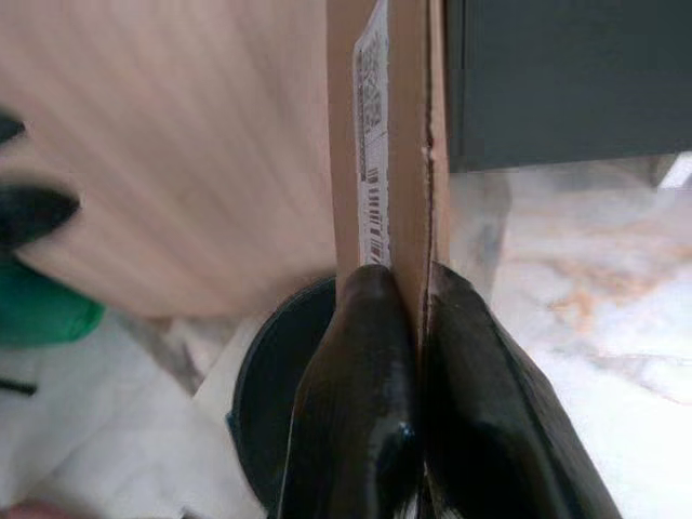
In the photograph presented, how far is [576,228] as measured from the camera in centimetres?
78.5

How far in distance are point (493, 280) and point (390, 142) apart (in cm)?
72.8

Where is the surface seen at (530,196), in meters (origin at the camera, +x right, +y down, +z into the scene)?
(0.351, -0.116, 0.830)

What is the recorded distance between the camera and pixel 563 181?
0.829m

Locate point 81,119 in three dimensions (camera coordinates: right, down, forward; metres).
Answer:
(-0.209, -0.110, 0.347)

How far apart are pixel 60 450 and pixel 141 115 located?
0.827m

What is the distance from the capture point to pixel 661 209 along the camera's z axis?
0.769m

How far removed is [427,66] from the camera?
69mm

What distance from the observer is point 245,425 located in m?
0.464

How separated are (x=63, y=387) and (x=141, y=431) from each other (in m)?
0.232

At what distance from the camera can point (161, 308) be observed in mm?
858

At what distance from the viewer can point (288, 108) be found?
0.338 m

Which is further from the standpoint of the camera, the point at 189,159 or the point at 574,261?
the point at 574,261

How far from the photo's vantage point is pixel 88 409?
2.904 ft

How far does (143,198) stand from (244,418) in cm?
25.5

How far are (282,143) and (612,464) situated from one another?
2.039ft

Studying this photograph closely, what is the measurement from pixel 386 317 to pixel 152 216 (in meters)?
0.485

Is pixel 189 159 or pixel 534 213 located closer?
pixel 189 159

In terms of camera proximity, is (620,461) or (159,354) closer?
(620,461)

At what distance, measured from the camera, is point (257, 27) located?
273mm

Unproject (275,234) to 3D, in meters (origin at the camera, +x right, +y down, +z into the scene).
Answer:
(-0.085, -0.028, 0.532)

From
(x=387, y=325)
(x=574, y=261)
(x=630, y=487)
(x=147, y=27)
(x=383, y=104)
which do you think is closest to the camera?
(x=387, y=325)

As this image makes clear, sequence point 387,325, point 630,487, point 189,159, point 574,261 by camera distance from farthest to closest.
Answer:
point 574,261, point 630,487, point 189,159, point 387,325
